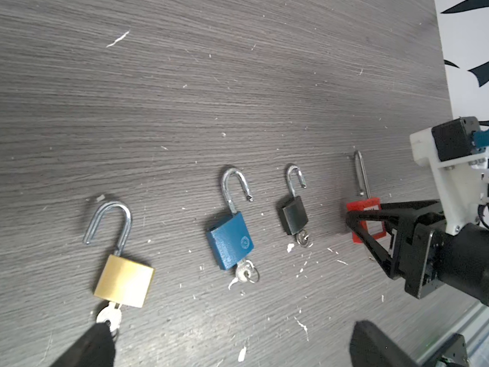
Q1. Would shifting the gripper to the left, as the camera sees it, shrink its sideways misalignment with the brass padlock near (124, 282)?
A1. yes

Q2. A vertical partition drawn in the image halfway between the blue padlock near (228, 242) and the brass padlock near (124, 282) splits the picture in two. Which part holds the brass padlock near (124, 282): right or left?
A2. left

